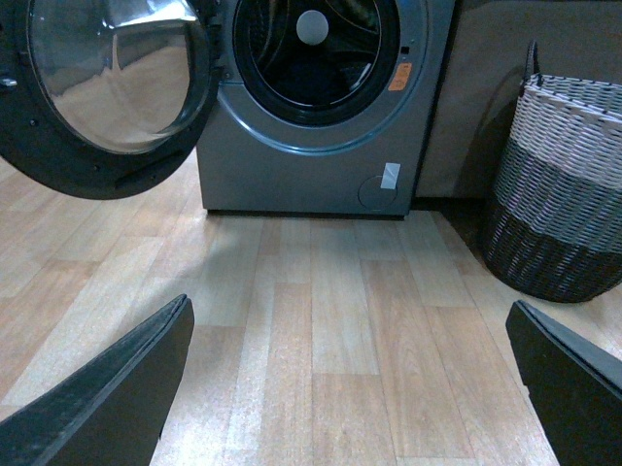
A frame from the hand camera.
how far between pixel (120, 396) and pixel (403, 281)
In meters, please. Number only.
0.93

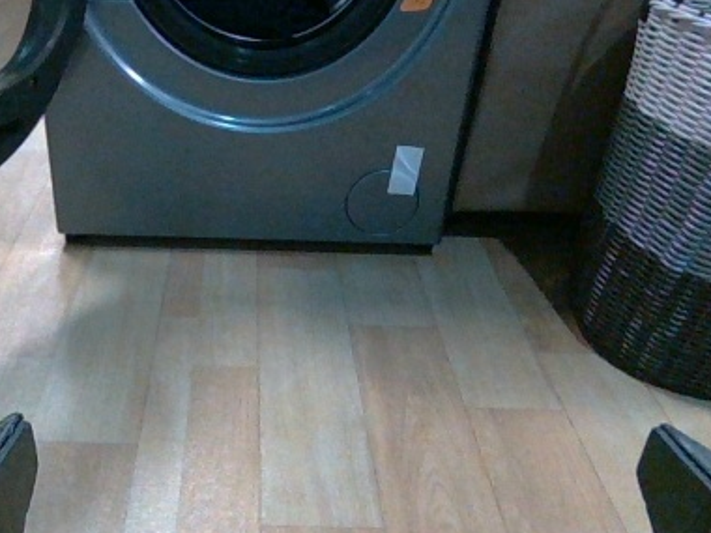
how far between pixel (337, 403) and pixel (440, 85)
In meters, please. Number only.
0.46

